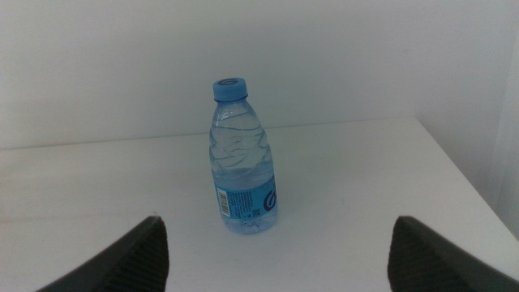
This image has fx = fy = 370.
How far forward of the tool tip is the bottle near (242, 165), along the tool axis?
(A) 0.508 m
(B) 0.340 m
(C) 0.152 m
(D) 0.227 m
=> D
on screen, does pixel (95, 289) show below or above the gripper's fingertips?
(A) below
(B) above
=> A
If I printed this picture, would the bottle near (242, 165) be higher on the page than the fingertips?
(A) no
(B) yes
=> B
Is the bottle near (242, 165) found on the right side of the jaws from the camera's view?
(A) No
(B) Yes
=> A
